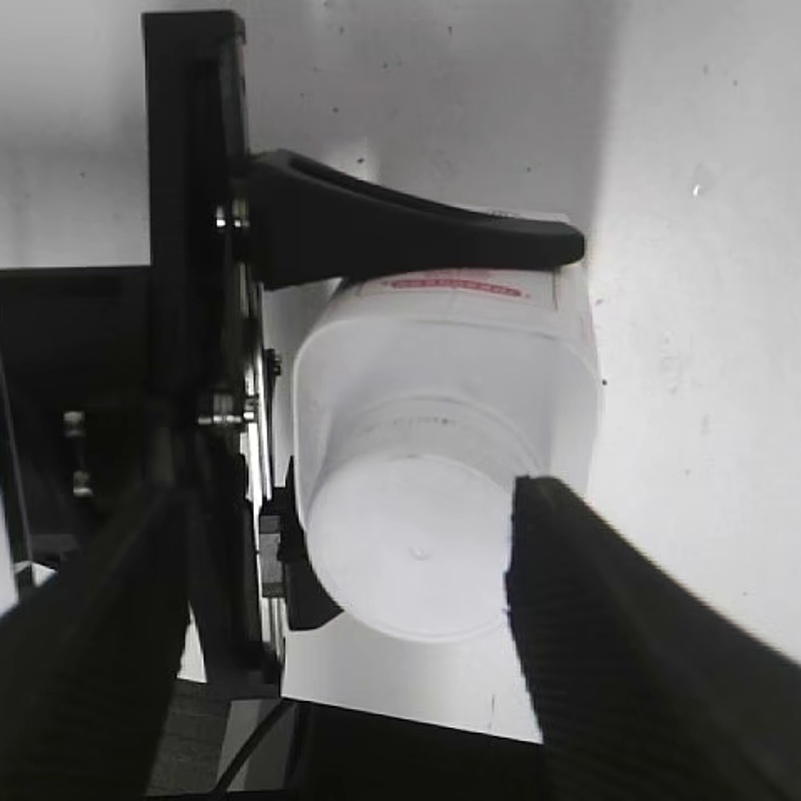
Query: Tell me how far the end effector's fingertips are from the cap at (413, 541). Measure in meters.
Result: 0.011 meters
